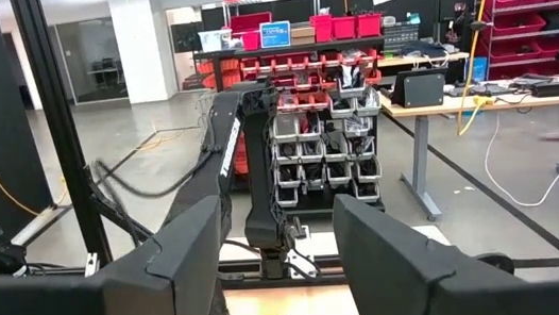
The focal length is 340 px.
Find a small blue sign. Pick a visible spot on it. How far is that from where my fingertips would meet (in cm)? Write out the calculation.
Where the fingertips would meet: at (274, 209), depth ≈ 10.9 cm
Small blue sign: at (272, 33), depth ≈ 218.6 cm
Ahead = object depth - fingertip depth = 218.6 - 10.9 = 207.7 cm
Right of the fingertips ≈ 19.0 cm
Down from the fingertips ≈ -76.2 cm
Straight-line distance = √(ahead² + right² + down²) = √(207.7² + 19.0² + (-76.2)²) = 222.1 cm
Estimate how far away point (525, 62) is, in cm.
446.2
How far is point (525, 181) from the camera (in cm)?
270.5
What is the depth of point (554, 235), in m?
2.070
